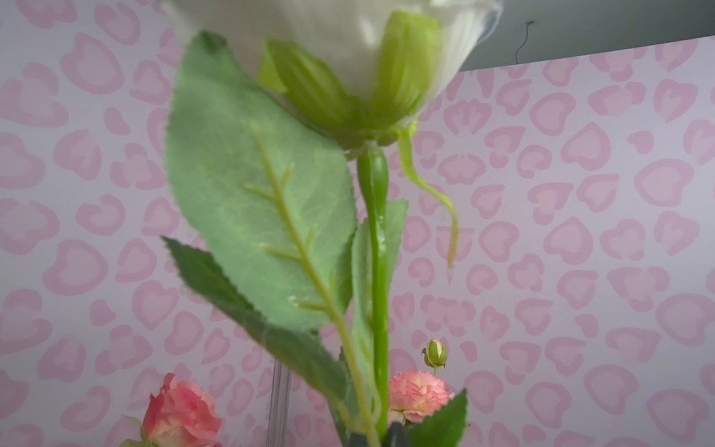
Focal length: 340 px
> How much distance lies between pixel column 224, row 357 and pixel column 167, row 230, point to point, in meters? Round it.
0.27 meters.
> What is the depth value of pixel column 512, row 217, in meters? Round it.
0.61 meters.
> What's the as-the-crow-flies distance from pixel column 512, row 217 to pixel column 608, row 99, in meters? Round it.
0.23 meters.
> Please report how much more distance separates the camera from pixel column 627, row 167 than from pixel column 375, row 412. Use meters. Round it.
0.44 meters.
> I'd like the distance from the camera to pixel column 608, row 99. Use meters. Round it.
0.56 meters.
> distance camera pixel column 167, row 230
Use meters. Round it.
0.59 meters.
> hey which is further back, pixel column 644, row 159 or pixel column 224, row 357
Pixel column 224, row 357.
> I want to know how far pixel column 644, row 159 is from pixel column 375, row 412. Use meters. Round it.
0.64 meters.
